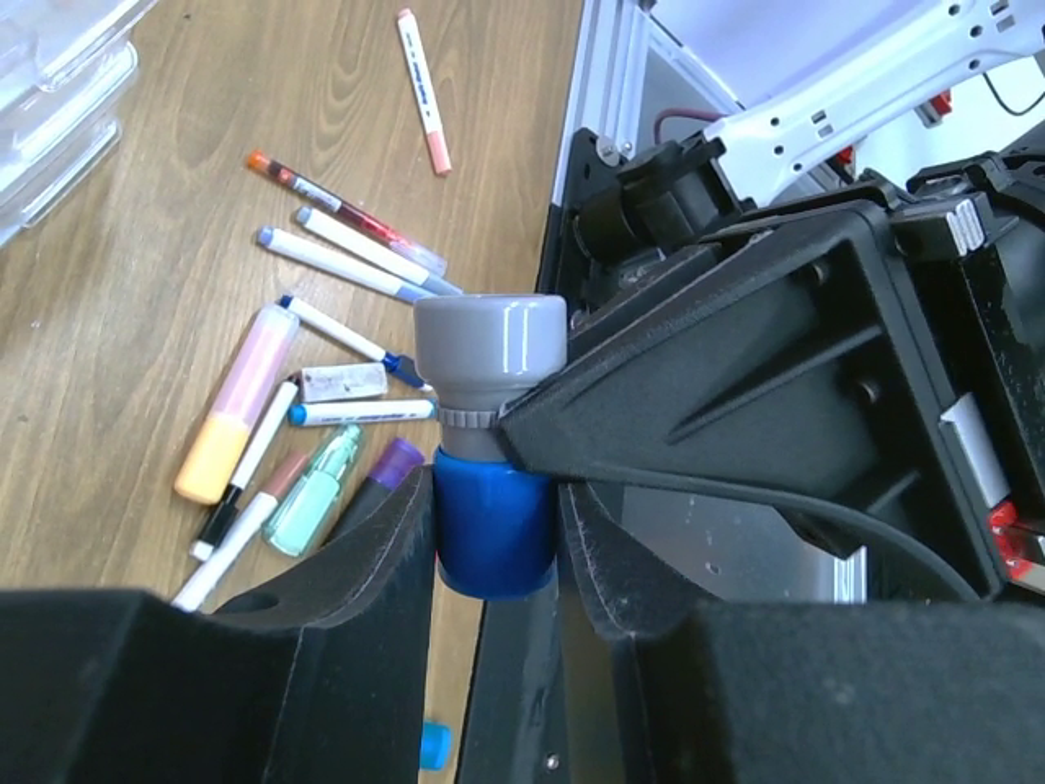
Report the depth value at the green highlighter. [centimetres]
35.7
What is the longest measurement of the green highlighter (centimetres)?
8.5
Jaw opening for the green highlighter (centimetres)?
2.4
